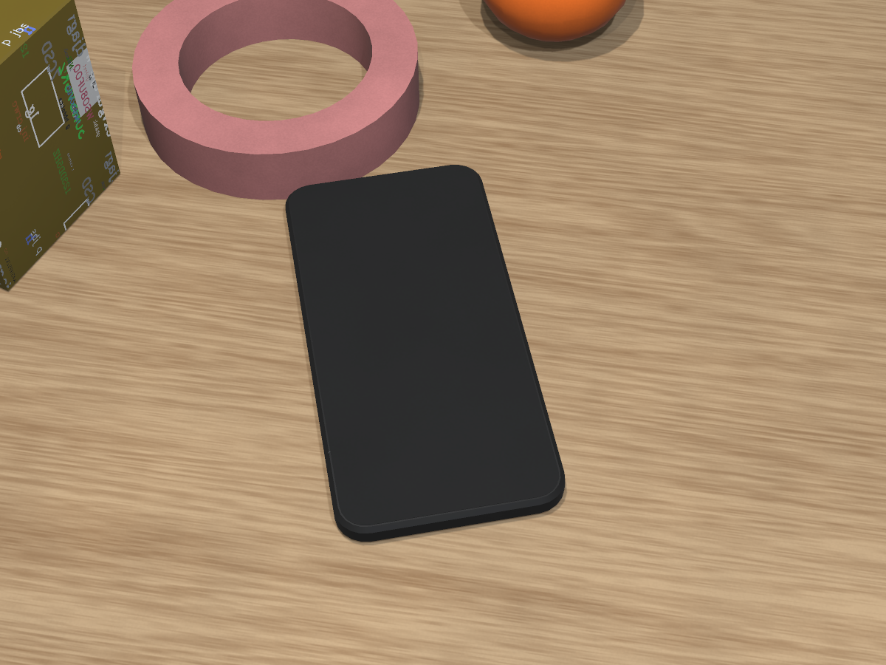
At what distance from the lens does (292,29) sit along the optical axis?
60.6cm

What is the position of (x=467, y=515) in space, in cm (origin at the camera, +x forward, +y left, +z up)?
(45.4, -0.8, -5.7)

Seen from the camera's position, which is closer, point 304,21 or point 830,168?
point 830,168

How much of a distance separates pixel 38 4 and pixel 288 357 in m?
0.147

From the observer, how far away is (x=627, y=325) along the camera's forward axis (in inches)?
20.08

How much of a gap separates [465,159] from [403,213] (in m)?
0.044

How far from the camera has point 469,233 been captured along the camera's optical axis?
1.731ft

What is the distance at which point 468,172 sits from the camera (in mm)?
547

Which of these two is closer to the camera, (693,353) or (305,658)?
(305,658)

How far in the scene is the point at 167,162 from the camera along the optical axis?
56.1 centimetres

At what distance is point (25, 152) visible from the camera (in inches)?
19.80

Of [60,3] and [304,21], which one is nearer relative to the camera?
[60,3]

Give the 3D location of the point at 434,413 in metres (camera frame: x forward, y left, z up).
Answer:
(0.477, 0.003, -0.027)

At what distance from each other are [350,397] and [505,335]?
0.058m

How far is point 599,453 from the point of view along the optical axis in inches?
18.75

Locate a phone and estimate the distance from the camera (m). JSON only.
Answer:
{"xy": [419, 356], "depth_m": 0.492}

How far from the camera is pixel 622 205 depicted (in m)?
0.547

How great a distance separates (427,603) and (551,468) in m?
0.059
